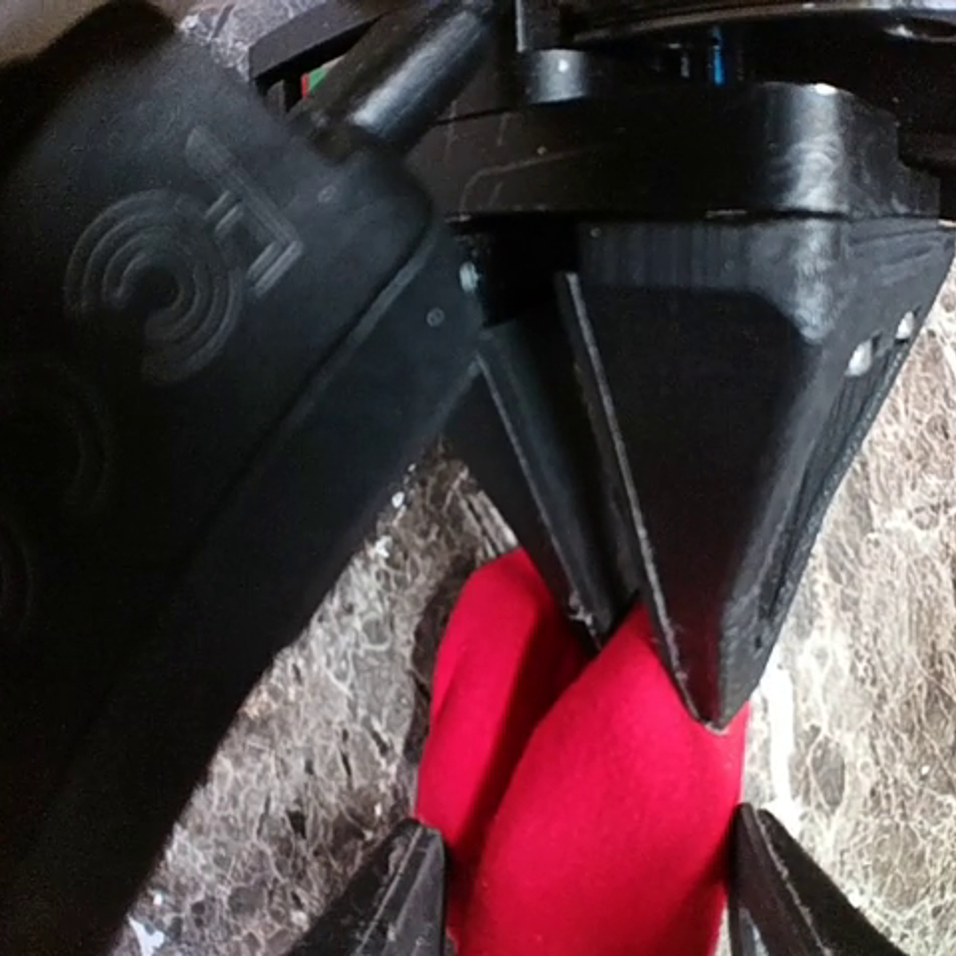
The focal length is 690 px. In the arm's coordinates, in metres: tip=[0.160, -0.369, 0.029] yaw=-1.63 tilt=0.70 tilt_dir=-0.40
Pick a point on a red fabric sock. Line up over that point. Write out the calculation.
Red fabric sock: at (582, 805)
Where the gripper would land: (583, 837)
Error right in the image: about -0.002 m
Error up in the image: about 0.007 m
Image right, in the arm's axes = (cos(yaw), sin(yaw)) = (cos(-1.63), sin(-1.63)) = (-0.059, -0.998)
Image up, in the arm's axes = (-sin(yaw), cos(yaw)) = (0.998, -0.059)
Move = error right * image right + error up * image up = -0.002 * (-0.059, -0.998) + 0.007 * (0.998, -0.059) = (0.007, 0.002) m
Target = tip + move = (0.160, -0.369) + (0.007, 0.002) = (0.167, -0.367) m
Length of the move = sqrt(0.007^2 + 0.002^2) = 0.007 m
Lined up before moving (within 0.02 m)? 0.007 < 0.02, so yes
